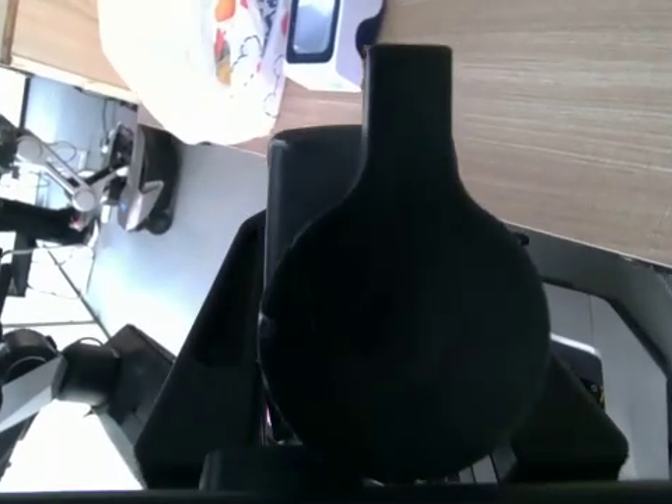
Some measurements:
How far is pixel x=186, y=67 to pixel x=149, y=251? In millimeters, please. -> Straight line: 1987 mm.
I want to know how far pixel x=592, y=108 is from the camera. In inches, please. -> 14.5 in, roughly.
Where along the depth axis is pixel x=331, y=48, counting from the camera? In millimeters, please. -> I'd say 492 mm.
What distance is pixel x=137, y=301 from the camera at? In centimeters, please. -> 248.8 cm.
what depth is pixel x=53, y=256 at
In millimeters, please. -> The depth is 3135 mm.
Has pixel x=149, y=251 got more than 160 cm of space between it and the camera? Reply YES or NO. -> YES
